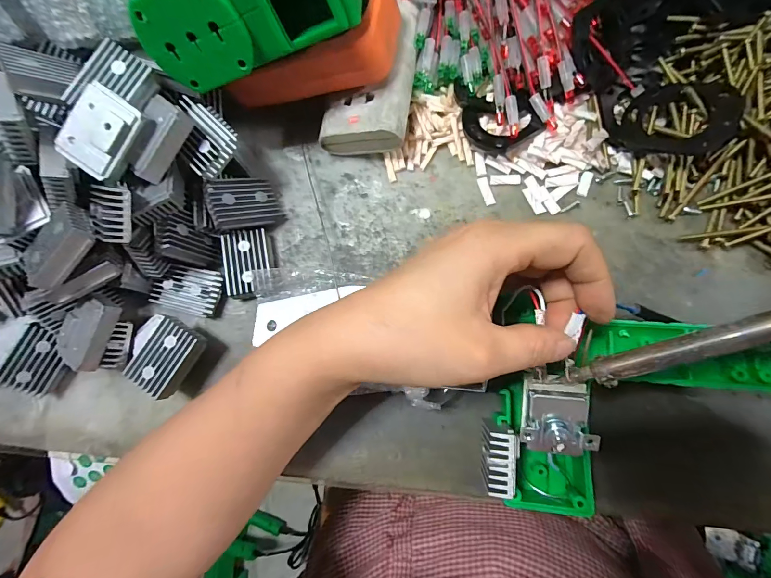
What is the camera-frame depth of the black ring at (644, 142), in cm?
22.2
